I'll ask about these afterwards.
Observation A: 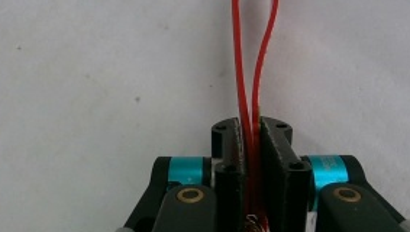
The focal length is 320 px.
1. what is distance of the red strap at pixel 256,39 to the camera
134 millimeters
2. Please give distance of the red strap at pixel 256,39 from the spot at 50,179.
103 millimeters
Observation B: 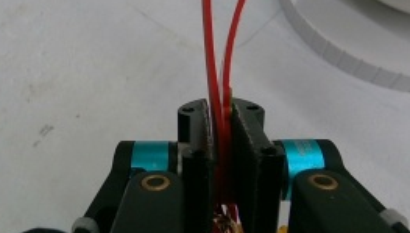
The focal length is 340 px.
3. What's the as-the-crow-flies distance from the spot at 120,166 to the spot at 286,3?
173 millimeters
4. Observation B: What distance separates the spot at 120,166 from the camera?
84 millimeters
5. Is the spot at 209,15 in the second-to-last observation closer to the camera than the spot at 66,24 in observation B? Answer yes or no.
yes
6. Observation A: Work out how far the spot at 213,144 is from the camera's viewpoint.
96 millimeters
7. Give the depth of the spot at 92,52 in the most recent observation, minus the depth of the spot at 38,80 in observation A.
73 millimeters
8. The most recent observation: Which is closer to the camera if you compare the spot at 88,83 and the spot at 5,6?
the spot at 88,83
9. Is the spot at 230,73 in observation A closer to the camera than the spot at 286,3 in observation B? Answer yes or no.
yes
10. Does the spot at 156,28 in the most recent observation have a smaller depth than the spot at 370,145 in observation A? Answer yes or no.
no
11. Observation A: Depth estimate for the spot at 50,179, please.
130 millimeters
